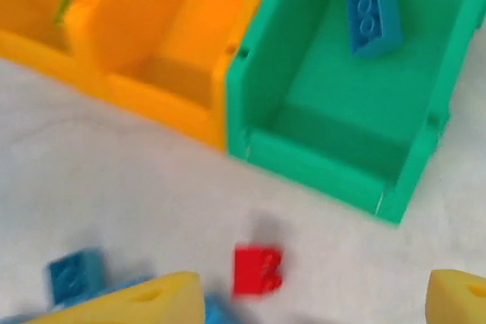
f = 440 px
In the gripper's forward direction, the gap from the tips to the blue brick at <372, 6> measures 232 mm.
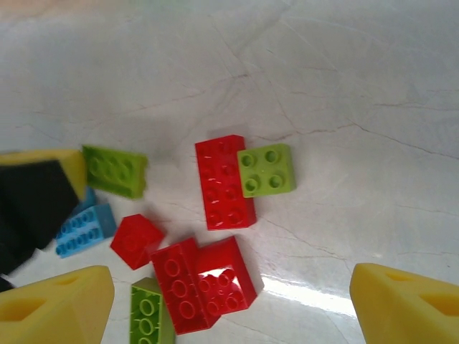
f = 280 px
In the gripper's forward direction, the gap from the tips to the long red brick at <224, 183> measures 103 mm.
